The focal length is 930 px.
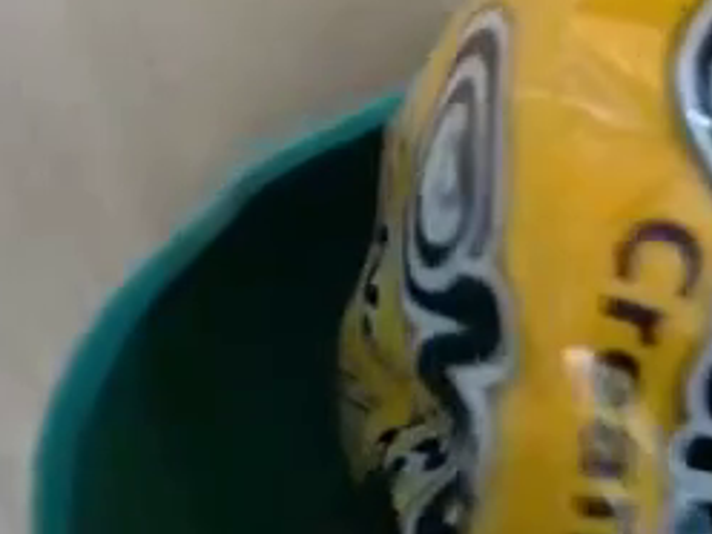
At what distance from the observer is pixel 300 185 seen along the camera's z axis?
0.16 m

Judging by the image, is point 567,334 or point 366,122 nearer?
point 567,334

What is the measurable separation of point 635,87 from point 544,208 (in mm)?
10

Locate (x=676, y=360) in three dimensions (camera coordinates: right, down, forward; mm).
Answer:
(22, 6, 62)

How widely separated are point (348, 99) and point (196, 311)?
0.04 m

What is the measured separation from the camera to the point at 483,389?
6.6 centimetres

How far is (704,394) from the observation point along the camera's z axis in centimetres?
6.2

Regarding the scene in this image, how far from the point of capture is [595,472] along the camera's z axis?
0.06m

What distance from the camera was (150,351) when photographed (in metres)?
0.16

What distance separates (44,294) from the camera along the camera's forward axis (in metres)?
0.16

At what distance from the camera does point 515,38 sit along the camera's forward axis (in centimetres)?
6.8

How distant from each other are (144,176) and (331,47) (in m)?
0.04

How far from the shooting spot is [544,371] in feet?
0.21

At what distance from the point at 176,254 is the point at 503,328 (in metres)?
0.10

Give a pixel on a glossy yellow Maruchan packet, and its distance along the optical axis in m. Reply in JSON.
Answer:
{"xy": [687, 317], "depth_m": 0.061}

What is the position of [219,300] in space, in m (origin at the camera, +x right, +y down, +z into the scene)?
(-0.022, 0.006, 0.160)

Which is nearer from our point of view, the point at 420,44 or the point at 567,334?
the point at 567,334

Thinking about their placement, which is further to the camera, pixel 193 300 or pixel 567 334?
pixel 193 300
